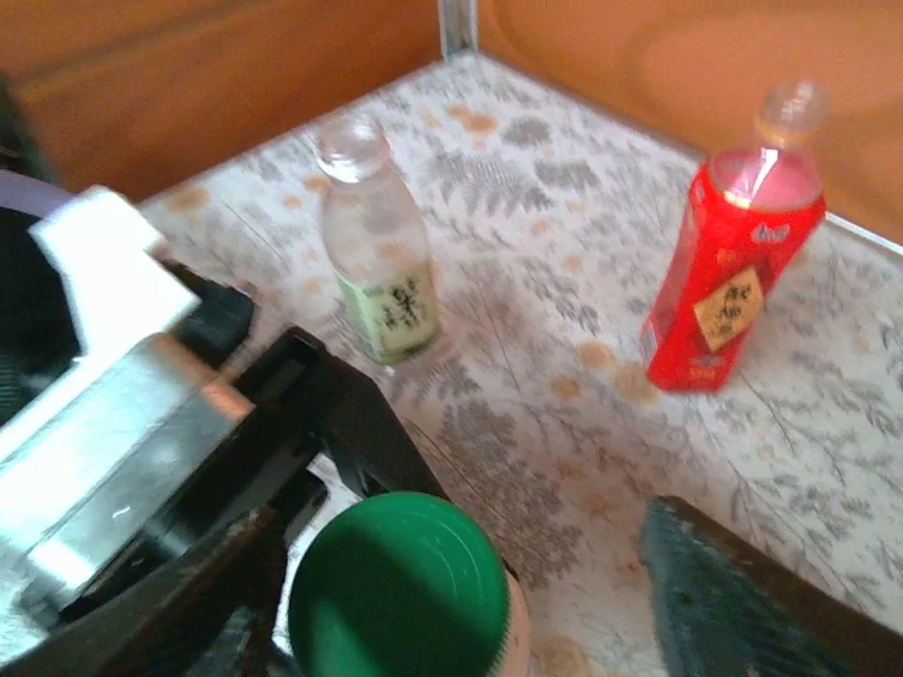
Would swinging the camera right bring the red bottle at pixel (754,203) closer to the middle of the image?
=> yes
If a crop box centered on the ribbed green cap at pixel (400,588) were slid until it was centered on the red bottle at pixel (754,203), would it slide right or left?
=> right
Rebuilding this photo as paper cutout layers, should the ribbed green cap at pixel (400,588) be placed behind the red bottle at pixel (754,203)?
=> no
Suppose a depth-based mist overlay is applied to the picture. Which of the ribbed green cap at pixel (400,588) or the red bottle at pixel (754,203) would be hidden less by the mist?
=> the ribbed green cap
